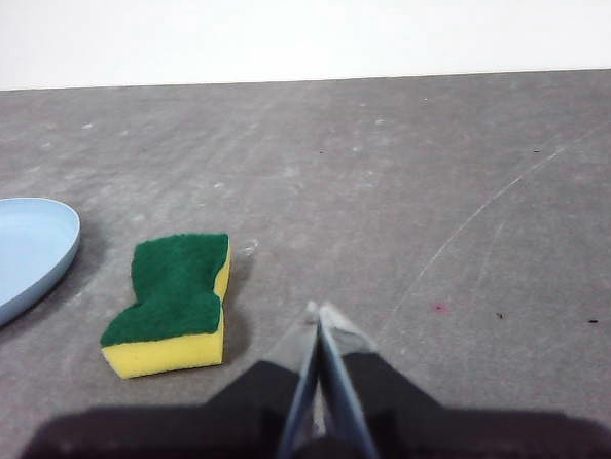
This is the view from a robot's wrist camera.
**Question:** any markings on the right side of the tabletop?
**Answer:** Yes, a long pale scratch-like line and a few small spots, one of them pinkish red.

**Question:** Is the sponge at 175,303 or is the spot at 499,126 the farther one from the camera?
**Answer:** The spot at 499,126 lies farther out.

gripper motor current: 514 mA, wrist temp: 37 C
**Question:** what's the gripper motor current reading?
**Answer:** The gripper motor current is 514 mA.

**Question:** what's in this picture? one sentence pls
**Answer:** A green and yellow sponge sits on a worn grey surface next to a partly visible light blue dish, with gripper fingers at the bottom.

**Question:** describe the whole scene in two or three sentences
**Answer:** A grey, scuffed surface fills most of the view, with a plain white background behind it. A yellow sponge with a green top is on the left, and a light blue dish is cut off by the left edge. The gripper's dark, blurry fingers come in from the bottom.

